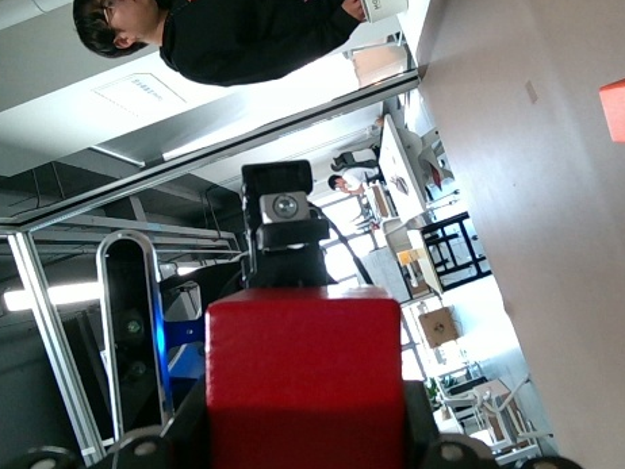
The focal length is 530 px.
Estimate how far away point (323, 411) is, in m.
0.130
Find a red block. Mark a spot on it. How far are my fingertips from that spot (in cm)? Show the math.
Where the fingertips would meet: at (316, 404), depth: about 16.4 cm
Red block: at (303, 361), depth: about 13.1 cm
Ahead = object depth - fingertip depth = 13.1 - 16.4 = -3.3 cm
Right of the fingertips: about -0.1 cm
Down from the fingertips: about -2.3 cm
Total distance = sqrt(ahead^2 + right^2 + down^2) = sqrt((-3.3)^2 + (-0.1)^2 + (-2.3)^2) = 4.0 cm
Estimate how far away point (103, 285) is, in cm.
25.3
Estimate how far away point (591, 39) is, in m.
0.517
